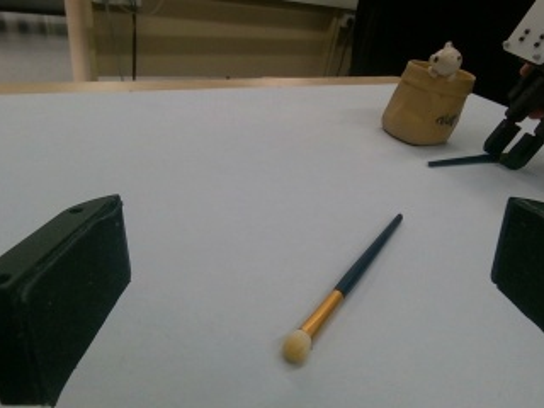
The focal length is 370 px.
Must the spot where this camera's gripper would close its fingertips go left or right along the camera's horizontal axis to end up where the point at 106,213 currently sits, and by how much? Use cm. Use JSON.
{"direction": "left", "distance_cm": 4.6}

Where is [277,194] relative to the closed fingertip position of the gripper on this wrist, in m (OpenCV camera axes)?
(-0.005, -0.009, 0.165)

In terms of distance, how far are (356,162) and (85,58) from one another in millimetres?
1521

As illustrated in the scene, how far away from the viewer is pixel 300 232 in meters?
0.24

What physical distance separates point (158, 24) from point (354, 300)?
5.141 ft

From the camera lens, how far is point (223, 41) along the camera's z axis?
1.66m

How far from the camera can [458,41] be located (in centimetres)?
116.0

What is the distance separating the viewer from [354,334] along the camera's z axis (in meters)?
0.18

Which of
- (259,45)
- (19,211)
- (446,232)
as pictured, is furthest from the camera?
(259,45)

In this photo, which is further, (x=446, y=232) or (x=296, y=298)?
(x=446, y=232)

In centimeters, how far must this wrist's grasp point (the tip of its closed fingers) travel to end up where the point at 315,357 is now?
8.8

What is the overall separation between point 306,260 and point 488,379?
0.349 feet

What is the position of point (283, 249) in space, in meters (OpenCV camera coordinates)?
(0.007, 0.028, 0.226)

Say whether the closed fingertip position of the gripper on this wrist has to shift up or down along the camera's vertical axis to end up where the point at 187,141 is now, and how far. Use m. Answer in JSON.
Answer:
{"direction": "up", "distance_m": 0.056}

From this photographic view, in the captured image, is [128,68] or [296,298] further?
[128,68]

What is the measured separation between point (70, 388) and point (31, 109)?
0.27 metres

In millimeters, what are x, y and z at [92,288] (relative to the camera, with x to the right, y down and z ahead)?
(-37, 17, 75)

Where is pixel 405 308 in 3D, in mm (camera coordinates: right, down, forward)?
(73, 57, 202)

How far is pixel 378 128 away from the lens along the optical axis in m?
0.44

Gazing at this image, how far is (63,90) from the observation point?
42.1 centimetres

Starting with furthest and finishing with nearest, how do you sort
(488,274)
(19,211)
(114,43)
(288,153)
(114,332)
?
(114,43) > (288,153) > (488,274) > (19,211) > (114,332)

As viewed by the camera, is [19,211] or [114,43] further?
[114,43]

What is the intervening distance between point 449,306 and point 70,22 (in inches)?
71.56

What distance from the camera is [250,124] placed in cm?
38.1

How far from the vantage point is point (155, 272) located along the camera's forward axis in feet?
0.63

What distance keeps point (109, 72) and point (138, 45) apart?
15.9 cm

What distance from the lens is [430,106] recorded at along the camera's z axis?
384mm
